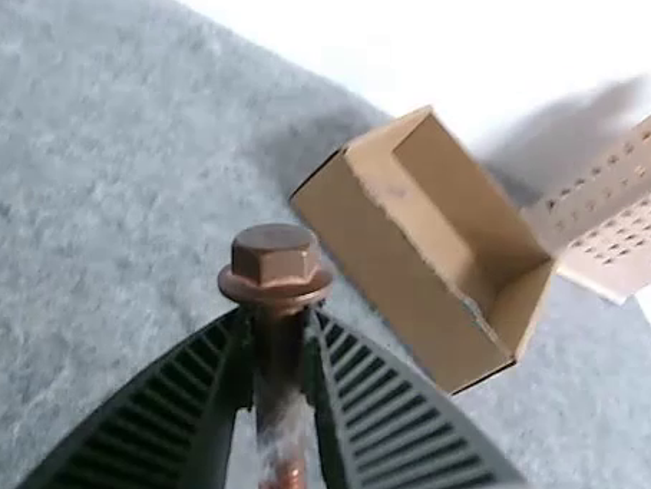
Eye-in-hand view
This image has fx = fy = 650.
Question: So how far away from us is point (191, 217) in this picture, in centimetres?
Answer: about 32.6 cm

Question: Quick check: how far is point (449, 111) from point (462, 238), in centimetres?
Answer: about 12.8 cm

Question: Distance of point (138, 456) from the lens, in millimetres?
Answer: about 90 mm

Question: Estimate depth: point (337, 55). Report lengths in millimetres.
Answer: about 493 mm

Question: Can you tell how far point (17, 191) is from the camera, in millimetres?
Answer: about 267 mm

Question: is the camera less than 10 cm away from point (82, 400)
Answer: no

